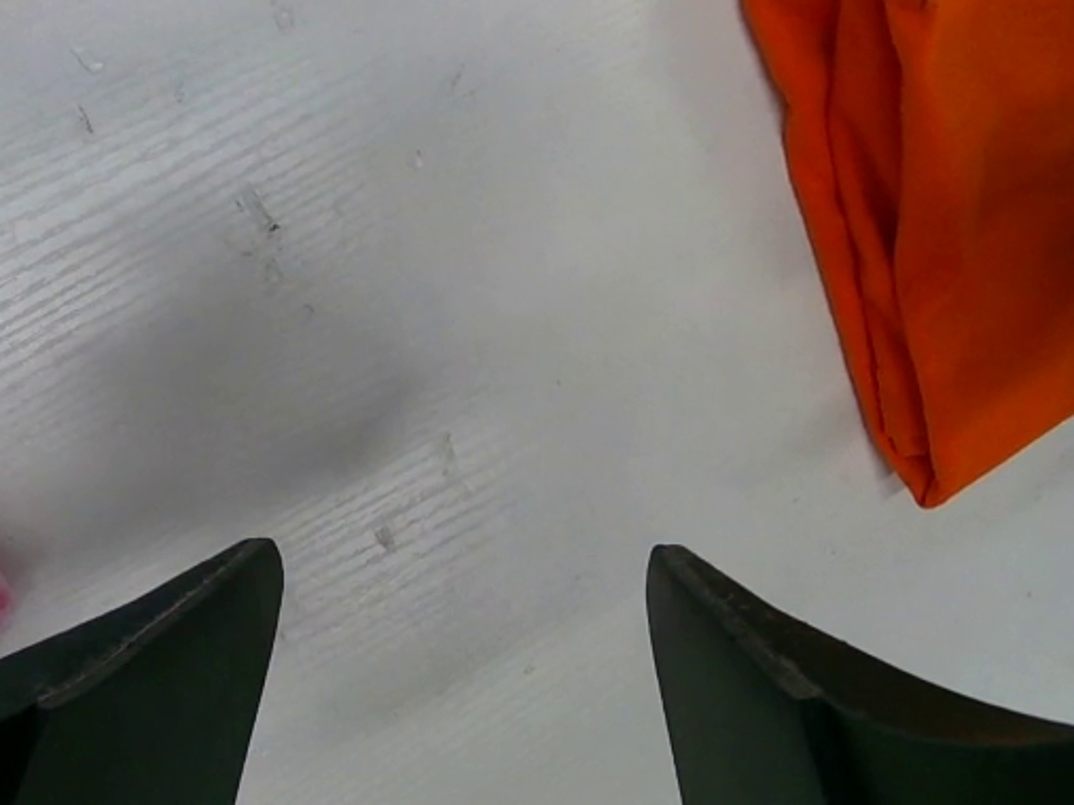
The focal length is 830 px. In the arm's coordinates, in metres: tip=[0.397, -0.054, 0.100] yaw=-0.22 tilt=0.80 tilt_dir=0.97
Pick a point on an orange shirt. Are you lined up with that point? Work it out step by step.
Orange shirt: pixel (990, 198)
Spot straight below the gripper: (371, 485)
Gap right in the image ≈ 0.171 m
Gap up in the image ≈ 0.079 m
Image right, in the arm's axes = (cos(yaw), sin(yaw)) = (cos(-0.22), sin(-0.22)) = (0.976, -0.218)
Image up, in the arm's axes = (-sin(yaw), cos(yaw)) = (0.218, 0.976)
Move = gap right × image right + gap up × image up = 0.171 × (0.976, -0.218) + 0.079 × (0.218, 0.976) = (0.184, 0.040) m
Goal = tip + move = (0.397, -0.054) + (0.184, 0.040) = (0.581, -0.014) m
Length of the move = √(0.184² + 0.040²) = 0.188 m
Lined up (within 0.02 m)? 0.188 ≥ 0.02, so no
